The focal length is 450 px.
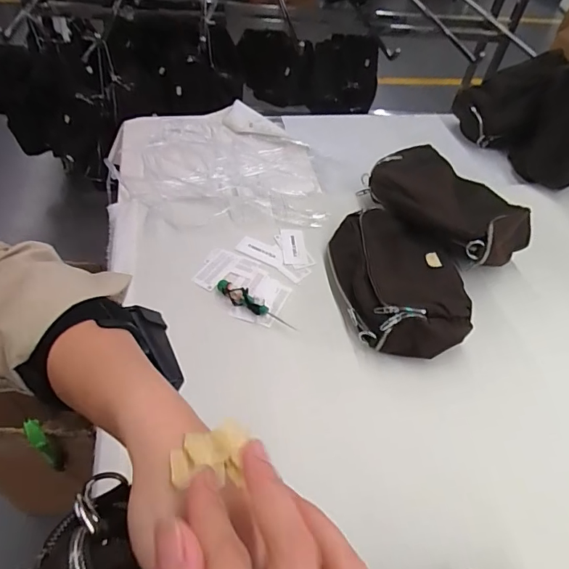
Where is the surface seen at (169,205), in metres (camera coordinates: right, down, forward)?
(-0.209, -0.145, 0.815)

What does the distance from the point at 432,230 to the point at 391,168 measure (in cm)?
15.7

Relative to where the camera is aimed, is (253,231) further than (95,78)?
No

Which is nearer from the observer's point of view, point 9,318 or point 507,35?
point 9,318

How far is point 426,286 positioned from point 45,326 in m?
0.522

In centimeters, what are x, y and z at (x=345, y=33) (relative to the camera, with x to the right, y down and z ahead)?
(29.8, -122.1, 216.7)

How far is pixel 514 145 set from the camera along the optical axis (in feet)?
3.408

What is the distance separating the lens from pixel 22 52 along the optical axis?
5.963ft

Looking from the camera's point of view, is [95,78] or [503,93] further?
[95,78]

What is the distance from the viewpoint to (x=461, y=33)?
2.238m

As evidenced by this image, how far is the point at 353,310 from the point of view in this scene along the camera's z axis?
654 mm

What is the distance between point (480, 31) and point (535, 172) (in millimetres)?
1668

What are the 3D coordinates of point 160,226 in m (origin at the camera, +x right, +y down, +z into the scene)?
(-0.215, -0.102, 0.778)

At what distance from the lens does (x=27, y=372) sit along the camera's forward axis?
26.8 centimetres

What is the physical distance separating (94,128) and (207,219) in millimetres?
1207

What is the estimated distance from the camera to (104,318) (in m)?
0.278

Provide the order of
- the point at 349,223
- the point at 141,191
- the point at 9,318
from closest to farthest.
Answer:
the point at 9,318, the point at 349,223, the point at 141,191

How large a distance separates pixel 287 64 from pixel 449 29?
2.714 feet

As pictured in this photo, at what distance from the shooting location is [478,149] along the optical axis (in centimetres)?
111.1

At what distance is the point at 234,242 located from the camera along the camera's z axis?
2.506 ft

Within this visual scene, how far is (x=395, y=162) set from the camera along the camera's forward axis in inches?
32.99

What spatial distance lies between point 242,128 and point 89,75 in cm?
114.0

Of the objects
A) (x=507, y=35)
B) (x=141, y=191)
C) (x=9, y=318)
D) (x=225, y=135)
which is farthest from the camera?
(x=507, y=35)
